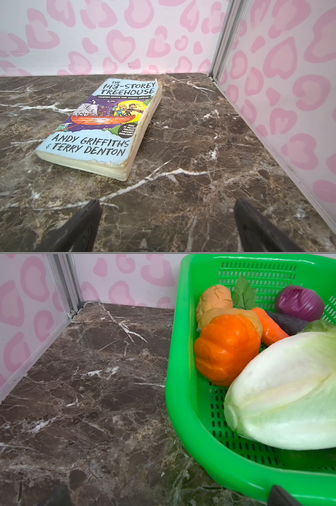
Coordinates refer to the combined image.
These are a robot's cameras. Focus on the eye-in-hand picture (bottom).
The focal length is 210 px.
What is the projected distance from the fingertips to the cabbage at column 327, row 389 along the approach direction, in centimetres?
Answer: 6.5 cm.
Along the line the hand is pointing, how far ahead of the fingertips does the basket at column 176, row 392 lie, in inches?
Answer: 2.5 in.
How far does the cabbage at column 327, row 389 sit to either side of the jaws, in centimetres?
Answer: 11.6 cm right.
